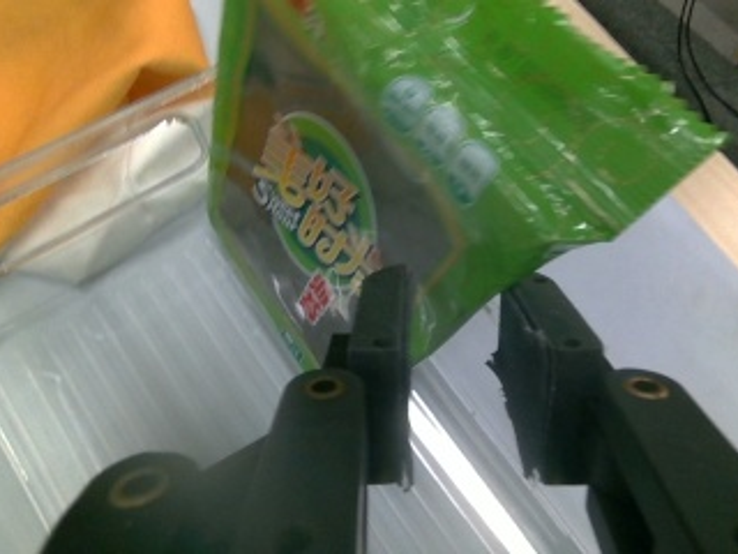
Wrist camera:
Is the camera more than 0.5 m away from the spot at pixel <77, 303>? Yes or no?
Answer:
no
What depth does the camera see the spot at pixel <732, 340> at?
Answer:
approximately 0.223 m
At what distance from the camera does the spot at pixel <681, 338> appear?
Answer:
approximately 0.222 m
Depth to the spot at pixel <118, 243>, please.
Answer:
approximately 0.210 m
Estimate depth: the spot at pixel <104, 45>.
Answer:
approximately 0.208 m
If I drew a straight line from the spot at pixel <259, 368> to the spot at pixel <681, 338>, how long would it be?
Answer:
approximately 0.190 m
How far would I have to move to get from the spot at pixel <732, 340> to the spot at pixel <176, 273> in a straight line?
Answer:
approximately 0.254 m
